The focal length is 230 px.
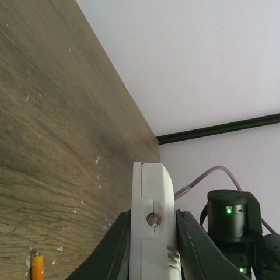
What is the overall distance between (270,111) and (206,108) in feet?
0.878

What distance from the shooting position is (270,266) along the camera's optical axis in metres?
0.274

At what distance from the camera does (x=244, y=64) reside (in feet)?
2.136

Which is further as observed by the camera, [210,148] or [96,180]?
[210,148]

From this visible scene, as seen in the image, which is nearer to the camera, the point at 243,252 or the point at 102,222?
the point at 243,252

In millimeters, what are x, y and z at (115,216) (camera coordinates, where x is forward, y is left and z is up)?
(430, 45, -144)

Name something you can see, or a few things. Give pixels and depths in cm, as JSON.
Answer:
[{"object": "remote", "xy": [151, 204], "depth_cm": 8.3}]

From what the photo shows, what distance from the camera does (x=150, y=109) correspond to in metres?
0.817

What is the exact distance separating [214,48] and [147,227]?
616mm

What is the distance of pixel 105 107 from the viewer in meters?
0.491

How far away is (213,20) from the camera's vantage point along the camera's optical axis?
0.526 metres

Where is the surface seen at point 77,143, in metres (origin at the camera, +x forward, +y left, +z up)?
(0.353, 0.095, -0.005)

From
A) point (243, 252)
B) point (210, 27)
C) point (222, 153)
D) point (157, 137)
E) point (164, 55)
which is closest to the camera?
point (243, 252)

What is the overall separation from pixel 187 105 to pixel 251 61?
0.252m

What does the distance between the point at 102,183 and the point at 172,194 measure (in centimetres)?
33.3

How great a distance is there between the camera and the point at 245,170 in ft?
2.743

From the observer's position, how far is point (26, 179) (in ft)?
0.797

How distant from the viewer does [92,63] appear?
0.467m
